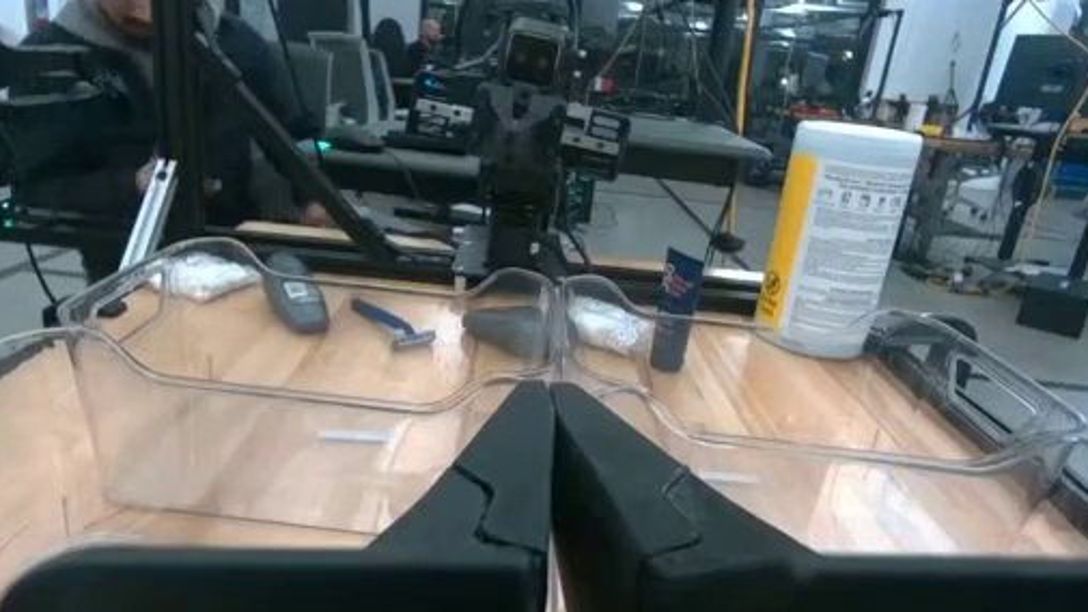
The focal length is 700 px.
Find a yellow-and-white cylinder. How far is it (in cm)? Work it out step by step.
Location: (854, 162)
Edges: (806, 353), (863, 125)
Size in pixels = √((863 − 806)² + (353 − 125)²) = 235 px
Physical size ≈ 21.4 cm
Distance from the camera = focal length × physical size / size in pixels = 700 × 21.4 / 235 = 63.7 cm
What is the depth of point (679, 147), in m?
1.068
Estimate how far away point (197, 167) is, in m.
0.741
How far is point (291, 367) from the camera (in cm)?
54.7
